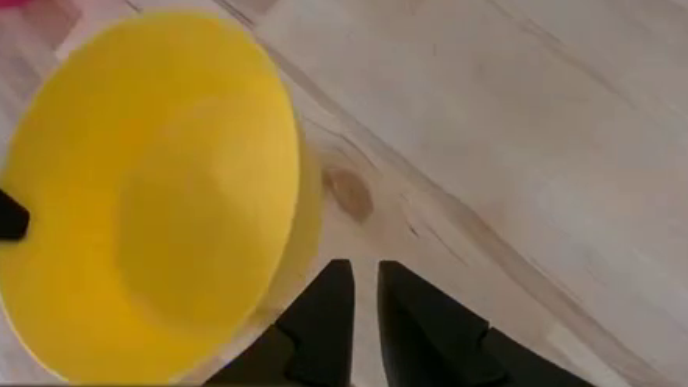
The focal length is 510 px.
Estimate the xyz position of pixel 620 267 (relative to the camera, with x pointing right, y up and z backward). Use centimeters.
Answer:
(11.8, -3.2, -22.0)

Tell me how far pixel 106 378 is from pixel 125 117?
0.095m

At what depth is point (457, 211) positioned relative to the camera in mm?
240

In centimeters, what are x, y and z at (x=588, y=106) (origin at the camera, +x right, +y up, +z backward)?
(10.9, 3.9, -23.0)

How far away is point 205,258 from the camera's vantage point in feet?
0.589

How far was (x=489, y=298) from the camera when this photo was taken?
9.14 inches

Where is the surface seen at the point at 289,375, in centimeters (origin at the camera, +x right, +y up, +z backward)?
(-0.7, -2.2, -6.0)

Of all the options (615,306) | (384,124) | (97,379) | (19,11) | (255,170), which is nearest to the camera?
(97,379)

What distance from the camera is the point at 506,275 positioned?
9.12 inches

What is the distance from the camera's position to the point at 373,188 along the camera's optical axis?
0.826ft

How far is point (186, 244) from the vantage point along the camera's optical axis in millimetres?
184

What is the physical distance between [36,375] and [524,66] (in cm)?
32.4

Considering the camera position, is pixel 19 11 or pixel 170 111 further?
pixel 19 11

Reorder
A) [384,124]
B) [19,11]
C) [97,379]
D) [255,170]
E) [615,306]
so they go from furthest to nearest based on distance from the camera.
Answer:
[19,11] → [384,124] → [615,306] → [255,170] → [97,379]

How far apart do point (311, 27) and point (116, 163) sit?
130mm

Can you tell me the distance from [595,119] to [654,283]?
0.244 feet

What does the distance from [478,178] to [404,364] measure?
0.167 metres

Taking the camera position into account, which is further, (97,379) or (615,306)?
(615,306)

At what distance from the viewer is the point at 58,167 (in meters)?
0.186

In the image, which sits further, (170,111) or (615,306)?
(615,306)

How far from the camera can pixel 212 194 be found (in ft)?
0.605

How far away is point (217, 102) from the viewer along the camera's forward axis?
18.5cm

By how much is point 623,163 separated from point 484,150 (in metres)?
0.058
